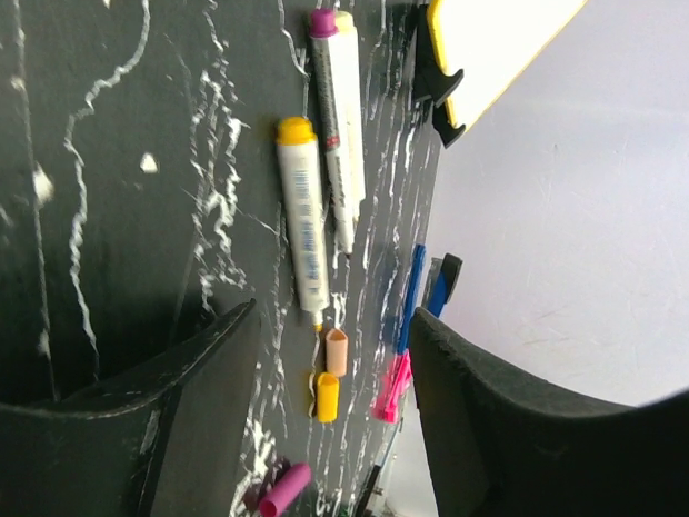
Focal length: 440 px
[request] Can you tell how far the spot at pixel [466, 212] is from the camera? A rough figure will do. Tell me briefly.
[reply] The camera is 66 cm from the spot at pixel [466, 212].
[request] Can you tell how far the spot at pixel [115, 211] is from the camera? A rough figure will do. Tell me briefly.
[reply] The camera is 9 cm from the spot at pixel [115, 211].
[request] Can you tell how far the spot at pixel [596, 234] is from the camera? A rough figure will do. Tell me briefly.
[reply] The camera is 61 cm from the spot at pixel [596, 234].
